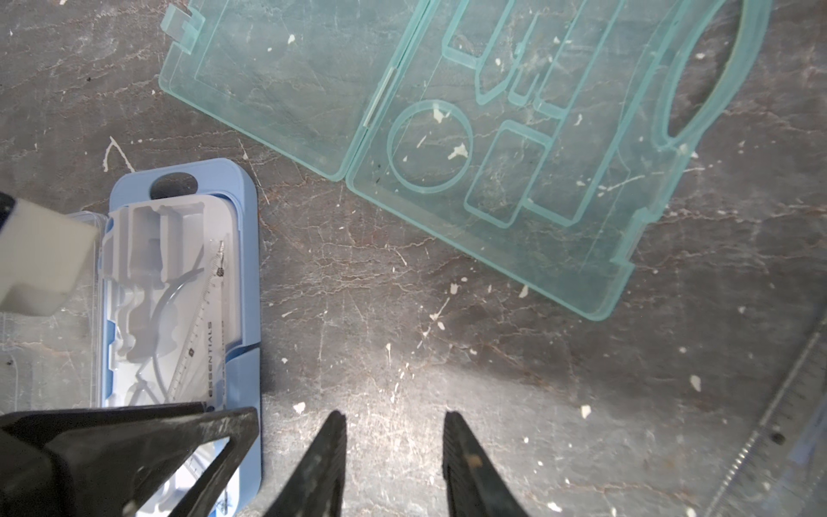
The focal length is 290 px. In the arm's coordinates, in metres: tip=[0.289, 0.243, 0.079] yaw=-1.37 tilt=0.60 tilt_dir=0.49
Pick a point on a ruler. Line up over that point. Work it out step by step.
Ruler: at (196, 384)
Spot straight below the gripper: (423, 370)
Gap right in the image ≈ -0.130 m
Gap up in the image ≈ -0.010 m
Image right, in the arm's axes = (cos(yaw), sin(yaw)) = (cos(-1.37), sin(-1.37)) = (0.199, -0.980)
Image up, in the arm's axes = (-sin(yaw), cos(yaw)) = (0.980, 0.199)
Move = gap right * image right + gap up * image up = -0.130 * (0.199, -0.980) + (-0.010) * (0.980, 0.199) = (-0.036, 0.125) m
Goal = tip + move = (0.289, 0.243) + (-0.036, 0.125) = (0.253, 0.368) m
Length of the move = sqrt((-0.036)^2 + 0.125^2) = 0.130 m
Lined up before moving (within 0.02 m)? 0.130 >= 0.02, so no
